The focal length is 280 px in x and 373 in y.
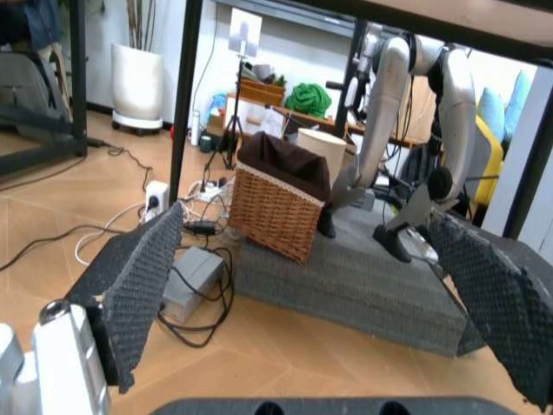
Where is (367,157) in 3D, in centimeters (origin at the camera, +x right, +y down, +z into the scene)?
(32.2, -13.2, 99.4)

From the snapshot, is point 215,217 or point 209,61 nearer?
point 215,217

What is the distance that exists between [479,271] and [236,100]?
6.603 ft

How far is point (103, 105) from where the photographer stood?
2645 millimetres

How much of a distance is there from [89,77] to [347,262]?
2.730m

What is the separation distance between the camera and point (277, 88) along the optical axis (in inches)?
88.20

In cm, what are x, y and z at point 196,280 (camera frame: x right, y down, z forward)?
(-25.4, 17.4, 89.2)

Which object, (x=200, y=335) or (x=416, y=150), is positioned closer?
(x=200, y=335)

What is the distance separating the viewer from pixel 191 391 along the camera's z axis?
2.132 feet

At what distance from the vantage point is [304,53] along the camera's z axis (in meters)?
2.468

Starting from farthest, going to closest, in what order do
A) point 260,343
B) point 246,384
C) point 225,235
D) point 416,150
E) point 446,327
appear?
point 416,150, point 225,235, point 446,327, point 260,343, point 246,384

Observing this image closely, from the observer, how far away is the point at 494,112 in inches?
84.20

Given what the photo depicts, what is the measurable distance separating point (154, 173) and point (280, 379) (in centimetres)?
131.8

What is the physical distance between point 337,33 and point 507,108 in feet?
4.732

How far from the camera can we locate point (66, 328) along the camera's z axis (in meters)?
0.062

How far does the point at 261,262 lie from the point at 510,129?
232.8cm

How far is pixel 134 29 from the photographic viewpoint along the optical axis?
7.376 ft

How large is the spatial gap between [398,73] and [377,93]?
0.259ft

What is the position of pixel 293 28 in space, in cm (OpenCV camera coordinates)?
(14.8, -116.6, 242.4)

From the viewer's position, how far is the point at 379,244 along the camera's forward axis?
127.4 centimetres

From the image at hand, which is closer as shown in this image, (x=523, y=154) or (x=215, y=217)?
(x=215, y=217)

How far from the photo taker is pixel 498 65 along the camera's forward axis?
2.318m

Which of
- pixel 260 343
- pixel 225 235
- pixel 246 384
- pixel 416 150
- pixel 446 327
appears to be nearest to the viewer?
pixel 246 384
